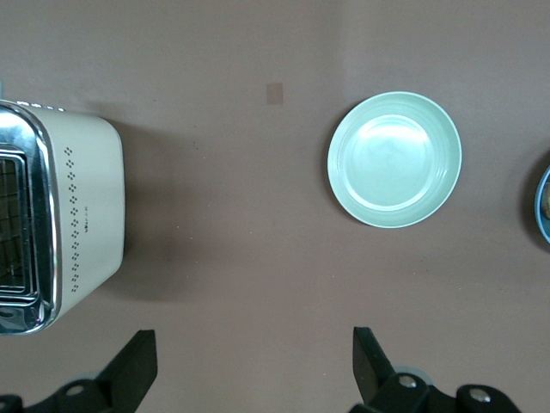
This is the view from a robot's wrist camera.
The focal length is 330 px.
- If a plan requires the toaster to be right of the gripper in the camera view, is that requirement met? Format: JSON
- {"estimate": "no"}
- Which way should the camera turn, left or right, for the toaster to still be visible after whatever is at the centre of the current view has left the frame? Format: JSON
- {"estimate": "left"}
